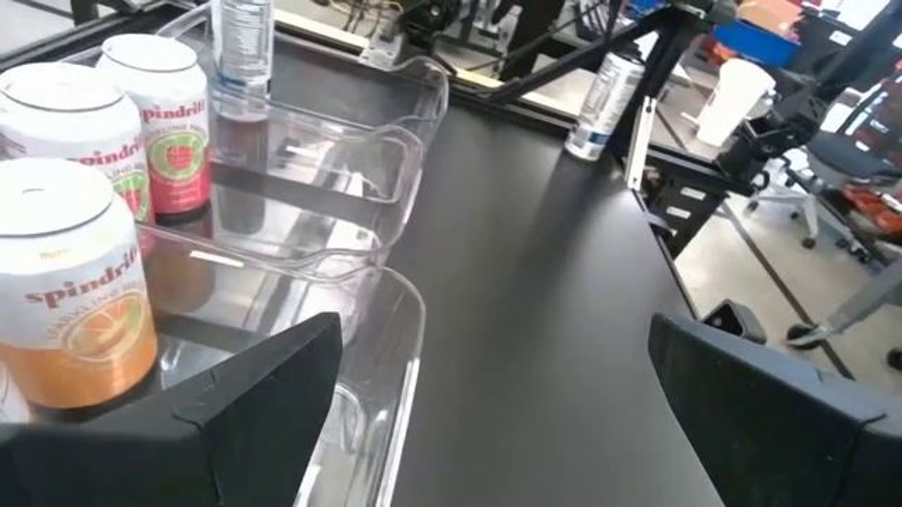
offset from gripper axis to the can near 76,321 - left 18 centimeters / down 4 centimeters
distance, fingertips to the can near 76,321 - 20 centimeters
